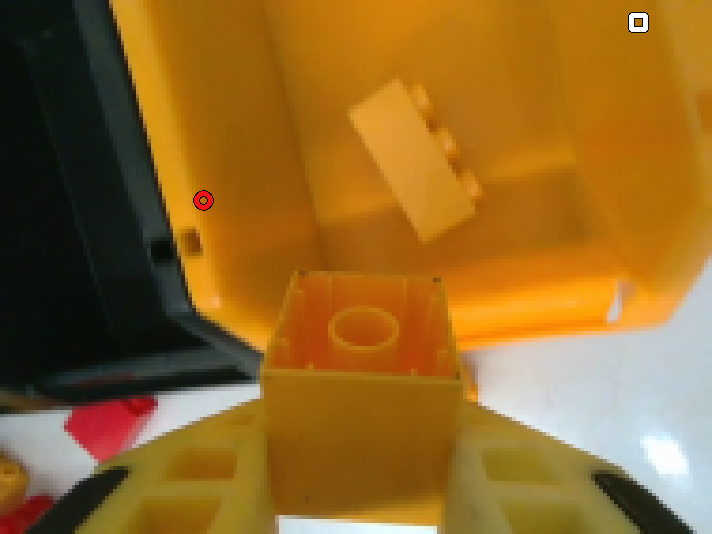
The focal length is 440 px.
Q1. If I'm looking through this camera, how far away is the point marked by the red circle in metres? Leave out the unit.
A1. 0.109

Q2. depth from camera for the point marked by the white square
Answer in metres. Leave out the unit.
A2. 0.088

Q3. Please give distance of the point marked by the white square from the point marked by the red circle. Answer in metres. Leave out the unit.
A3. 0.103

